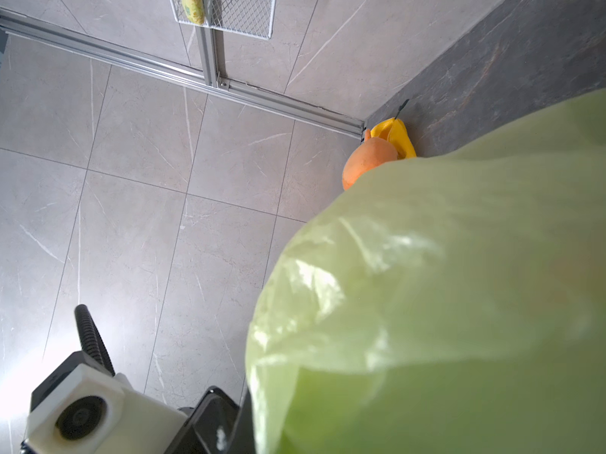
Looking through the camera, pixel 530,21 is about 13 inches away.
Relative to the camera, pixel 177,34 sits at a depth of 21 inches.
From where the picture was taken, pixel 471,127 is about 14 inches away.
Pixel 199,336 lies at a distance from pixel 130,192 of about 15 inches.
